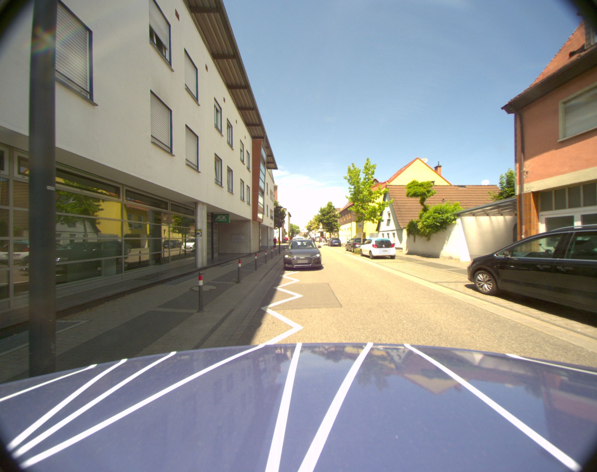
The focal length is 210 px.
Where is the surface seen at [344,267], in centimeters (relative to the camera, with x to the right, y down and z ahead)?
(247, 160, 1146)

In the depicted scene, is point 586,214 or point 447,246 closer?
point 586,214

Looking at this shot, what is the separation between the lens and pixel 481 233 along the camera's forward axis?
1192 cm

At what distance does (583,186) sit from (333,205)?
30.6 metres

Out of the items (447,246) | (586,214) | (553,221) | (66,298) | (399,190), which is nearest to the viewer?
(66,298)

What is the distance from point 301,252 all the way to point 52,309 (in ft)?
26.6

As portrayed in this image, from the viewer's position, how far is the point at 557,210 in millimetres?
7664

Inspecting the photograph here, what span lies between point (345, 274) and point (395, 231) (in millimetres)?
13664

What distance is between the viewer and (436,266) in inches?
456

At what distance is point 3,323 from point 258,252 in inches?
757

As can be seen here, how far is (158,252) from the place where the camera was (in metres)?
9.35

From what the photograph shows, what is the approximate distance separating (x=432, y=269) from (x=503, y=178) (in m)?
10.3

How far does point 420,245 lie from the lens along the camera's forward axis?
52.6 feet

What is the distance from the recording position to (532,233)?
8263 millimetres

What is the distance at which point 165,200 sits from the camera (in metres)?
7.81

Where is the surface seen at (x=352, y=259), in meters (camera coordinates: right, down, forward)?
(3.94, 1.58, 15.73)

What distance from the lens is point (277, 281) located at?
8109mm

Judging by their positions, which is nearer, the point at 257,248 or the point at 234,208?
the point at 234,208

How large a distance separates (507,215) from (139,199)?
17512 millimetres

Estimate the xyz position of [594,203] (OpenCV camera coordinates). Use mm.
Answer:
(9440, -1123, 6709)

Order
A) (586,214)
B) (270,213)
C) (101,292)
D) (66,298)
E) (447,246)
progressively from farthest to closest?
1. (270,213)
2. (447,246)
3. (586,214)
4. (101,292)
5. (66,298)

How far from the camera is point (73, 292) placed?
185 inches

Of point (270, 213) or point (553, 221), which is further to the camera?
point (270, 213)
